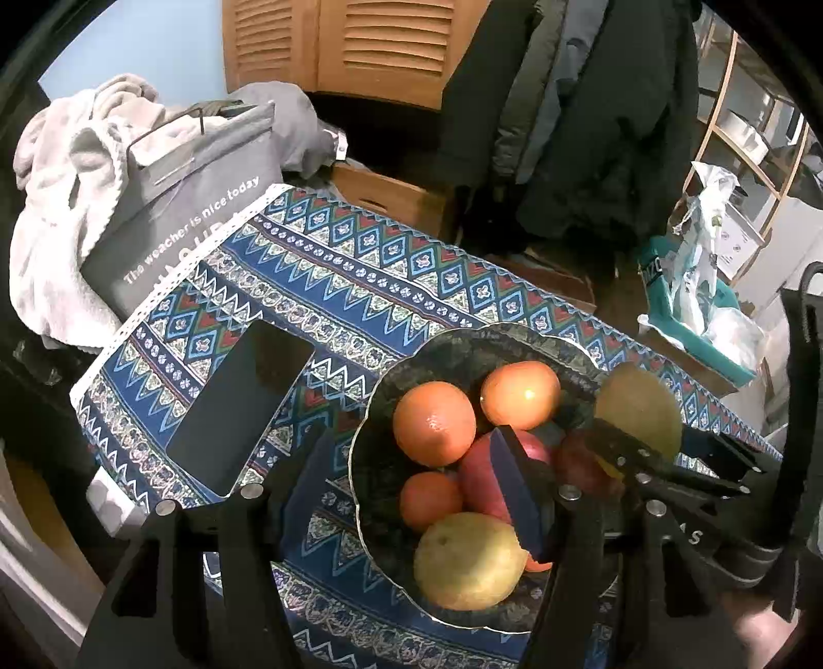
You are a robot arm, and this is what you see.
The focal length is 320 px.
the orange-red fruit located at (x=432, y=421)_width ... 5.9cm.
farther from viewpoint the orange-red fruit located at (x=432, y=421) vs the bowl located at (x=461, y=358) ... The bowl.
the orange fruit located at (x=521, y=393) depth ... 22.4cm.
